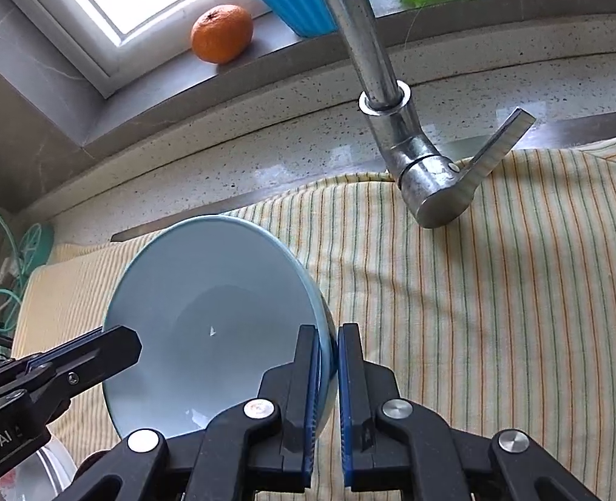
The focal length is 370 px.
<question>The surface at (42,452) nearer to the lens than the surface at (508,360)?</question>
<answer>no</answer>
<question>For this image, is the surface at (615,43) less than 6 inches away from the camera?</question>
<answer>no</answer>
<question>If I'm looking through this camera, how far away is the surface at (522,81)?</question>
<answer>12.2 inches</answer>
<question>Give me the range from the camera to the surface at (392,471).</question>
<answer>2.5 inches</answer>
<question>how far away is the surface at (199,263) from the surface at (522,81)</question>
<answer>13.9 inches</answer>
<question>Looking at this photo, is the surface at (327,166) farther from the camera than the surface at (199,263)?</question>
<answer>yes</answer>
